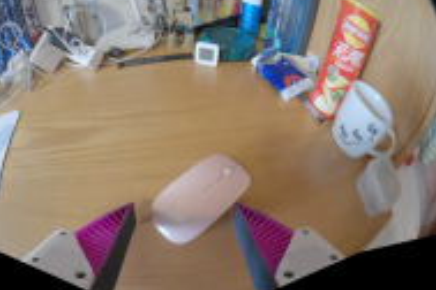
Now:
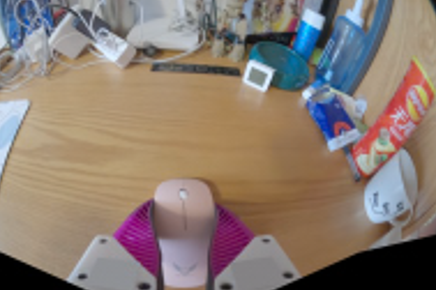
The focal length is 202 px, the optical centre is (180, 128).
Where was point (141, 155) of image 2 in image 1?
[116, 127]
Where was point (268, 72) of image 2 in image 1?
[215, 48]
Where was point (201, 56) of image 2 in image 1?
[159, 49]
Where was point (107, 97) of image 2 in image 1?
[84, 93]
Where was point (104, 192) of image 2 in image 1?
[89, 160]
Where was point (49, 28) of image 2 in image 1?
[28, 50]
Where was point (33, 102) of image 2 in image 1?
[23, 110]
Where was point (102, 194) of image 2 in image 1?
[87, 162]
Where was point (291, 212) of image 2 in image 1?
[254, 151]
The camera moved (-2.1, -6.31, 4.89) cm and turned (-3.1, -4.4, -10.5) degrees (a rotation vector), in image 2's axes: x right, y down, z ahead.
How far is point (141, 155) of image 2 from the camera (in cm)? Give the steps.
In image 1: (116, 127)
Lens distortion: small
Corrected for the turn = (116, 127) rotated by (3.1, 4.4, 10.5) degrees = (135, 106)
Disparity in y = 106 - 155 = -49 px
Pixels from centre = 106 - 128 = -22 px
Depth = (focal length * move down - pixels from centre * move ahead) / disparity = (202 * (-6.31) - (-22) * 4.89) / (-49) = (-1274.62 - (-107.58)) / (-49) = -1167.04 / (-49) = 23.8 cm
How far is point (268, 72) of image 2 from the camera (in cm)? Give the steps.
In image 1: (215, 48)
Lens distortion: too large to triangulate
Estimated depth: about 29.0 cm
